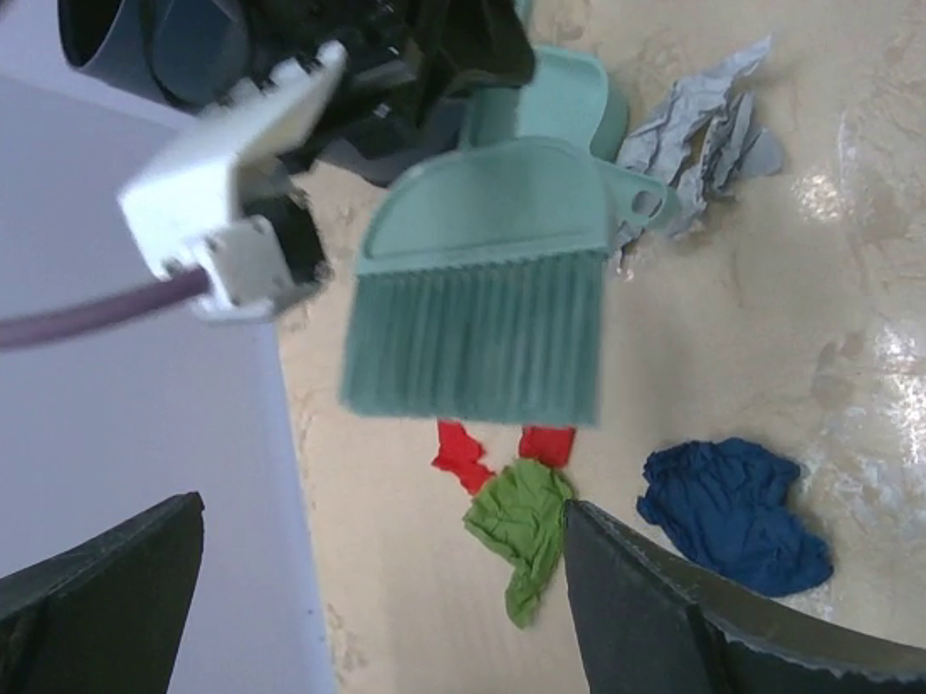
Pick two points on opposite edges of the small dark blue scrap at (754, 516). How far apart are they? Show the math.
Physical size ≈ 10.2 cm
Edges: (645, 464), (827, 552)
Size in pixels = √((827 - 645)² + (552 - 464)²) = 202 px
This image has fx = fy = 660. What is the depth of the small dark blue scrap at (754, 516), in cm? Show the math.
Distance from the camera = focal length · physical size / size in pixels = 660 · 10.2 / 202 = 33.3 cm
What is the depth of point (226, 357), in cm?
73.0
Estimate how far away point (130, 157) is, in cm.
74.2
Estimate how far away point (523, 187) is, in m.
0.250
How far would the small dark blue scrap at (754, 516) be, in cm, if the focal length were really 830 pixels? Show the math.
Distance from the camera = focal length · physical size / size in pixels = 830 · 10.2 / 202 = 41.9 cm
